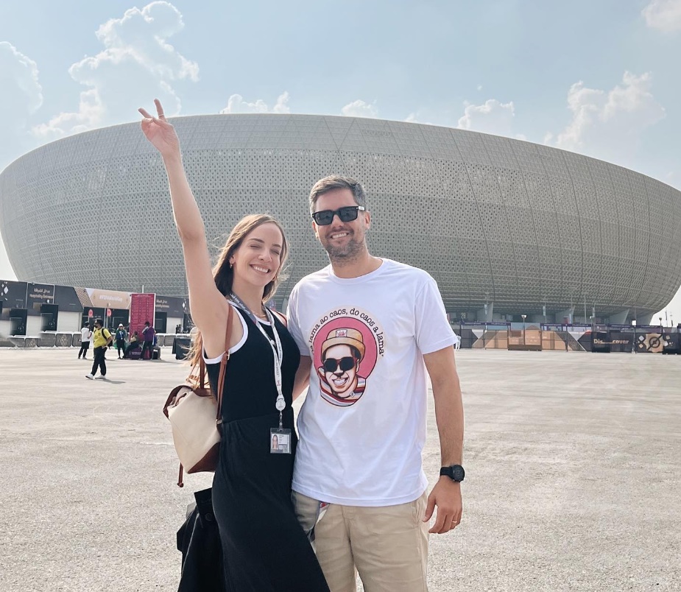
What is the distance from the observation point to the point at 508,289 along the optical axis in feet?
220

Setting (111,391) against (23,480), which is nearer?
(23,480)

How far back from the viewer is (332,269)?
79.3 inches

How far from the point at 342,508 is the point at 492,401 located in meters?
7.88

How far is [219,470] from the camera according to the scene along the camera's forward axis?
170 cm

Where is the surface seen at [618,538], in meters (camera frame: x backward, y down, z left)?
(-3.02, 1.23, -1.41)

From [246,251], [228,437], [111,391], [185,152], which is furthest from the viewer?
[185,152]

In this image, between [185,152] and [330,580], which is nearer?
[330,580]

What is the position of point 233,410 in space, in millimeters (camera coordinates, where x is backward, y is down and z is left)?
(-1752, 336, 316)

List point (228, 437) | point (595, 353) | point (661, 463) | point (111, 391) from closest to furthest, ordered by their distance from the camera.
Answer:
point (228, 437) < point (661, 463) < point (111, 391) < point (595, 353)

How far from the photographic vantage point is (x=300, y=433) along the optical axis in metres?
1.89

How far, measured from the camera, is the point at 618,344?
38.3 meters

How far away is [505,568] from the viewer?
2.60 m

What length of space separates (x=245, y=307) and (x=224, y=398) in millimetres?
347

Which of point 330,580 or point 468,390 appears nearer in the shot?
point 330,580

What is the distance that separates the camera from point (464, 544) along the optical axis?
2941 mm

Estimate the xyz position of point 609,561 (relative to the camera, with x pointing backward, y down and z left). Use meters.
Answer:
(-2.71, 1.20, -1.22)

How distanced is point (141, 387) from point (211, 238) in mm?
50357

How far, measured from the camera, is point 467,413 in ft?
25.7

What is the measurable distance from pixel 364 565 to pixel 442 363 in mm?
639

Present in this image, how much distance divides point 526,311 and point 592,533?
69.9 meters

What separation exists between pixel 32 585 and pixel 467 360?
73.1 ft

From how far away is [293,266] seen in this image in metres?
58.8
